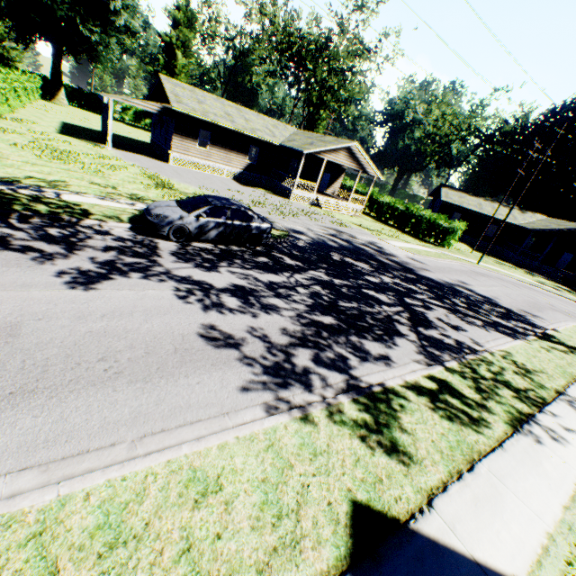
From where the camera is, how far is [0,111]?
20250mm

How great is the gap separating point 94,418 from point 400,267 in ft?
53.4

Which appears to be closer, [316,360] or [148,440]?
[148,440]

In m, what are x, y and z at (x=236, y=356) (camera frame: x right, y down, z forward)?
(-1.08, 1.44, 6.03)

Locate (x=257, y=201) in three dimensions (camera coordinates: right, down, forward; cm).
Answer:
(-234, -675, 2239)

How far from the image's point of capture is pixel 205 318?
690 centimetres

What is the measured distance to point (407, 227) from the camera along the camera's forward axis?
32.9 m

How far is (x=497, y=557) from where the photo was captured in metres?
3.90

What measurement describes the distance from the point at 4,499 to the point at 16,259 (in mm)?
5766

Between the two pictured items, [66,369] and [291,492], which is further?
[66,369]

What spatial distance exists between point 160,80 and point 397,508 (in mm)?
34765

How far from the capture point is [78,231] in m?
8.95

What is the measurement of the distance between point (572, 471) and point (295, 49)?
222 ft

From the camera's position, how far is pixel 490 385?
7.87 meters

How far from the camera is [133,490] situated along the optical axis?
3.35 m

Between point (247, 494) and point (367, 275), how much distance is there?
11365mm

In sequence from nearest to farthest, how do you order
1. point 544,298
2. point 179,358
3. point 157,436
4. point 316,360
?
point 157,436, point 179,358, point 316,360, point 544,298

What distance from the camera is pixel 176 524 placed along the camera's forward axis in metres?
3.19

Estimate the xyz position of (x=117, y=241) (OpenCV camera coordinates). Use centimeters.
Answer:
(-541, -147, 913)

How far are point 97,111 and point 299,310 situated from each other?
6664 centimetres

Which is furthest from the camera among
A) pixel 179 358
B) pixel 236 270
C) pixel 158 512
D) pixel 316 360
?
pixel 236 270

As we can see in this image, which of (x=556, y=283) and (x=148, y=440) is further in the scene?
(x=556, y=283)

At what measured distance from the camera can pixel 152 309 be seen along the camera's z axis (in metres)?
6.61
